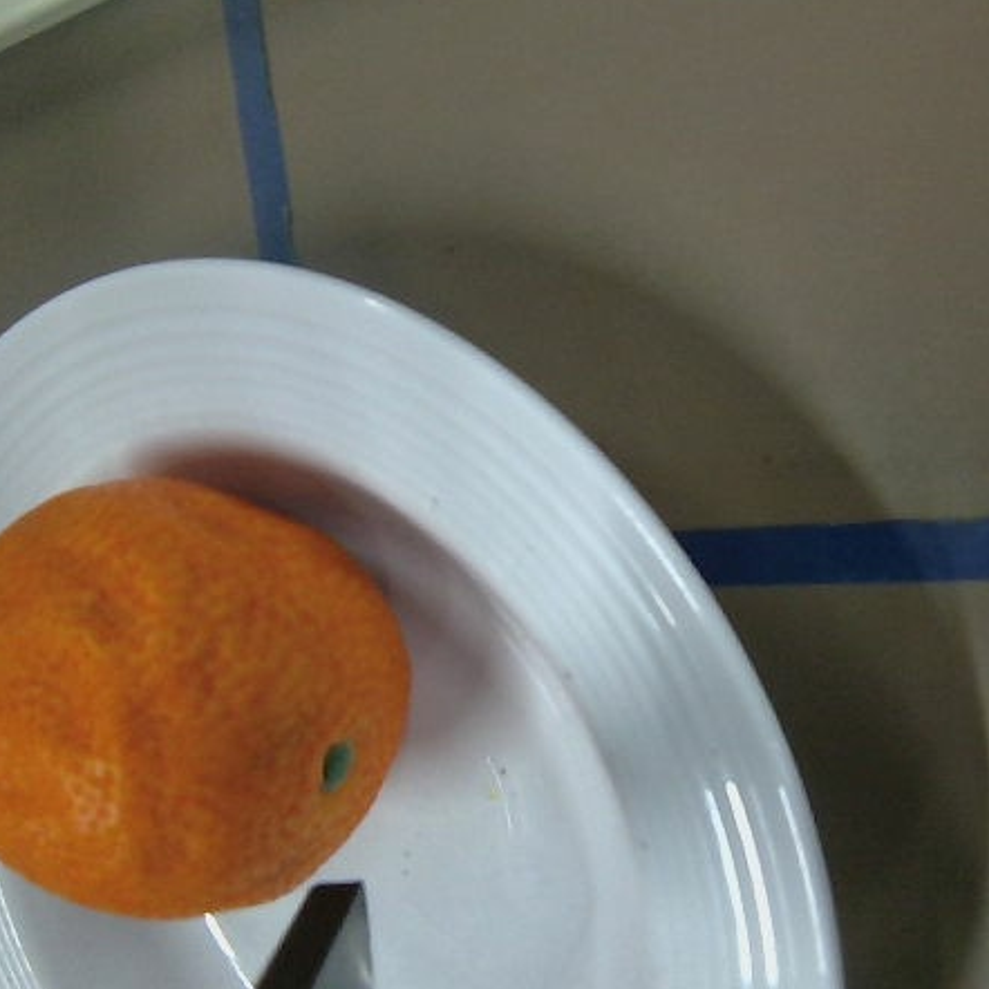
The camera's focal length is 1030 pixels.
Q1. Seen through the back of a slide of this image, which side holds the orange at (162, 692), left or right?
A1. right

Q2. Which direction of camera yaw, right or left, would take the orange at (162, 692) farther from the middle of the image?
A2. right

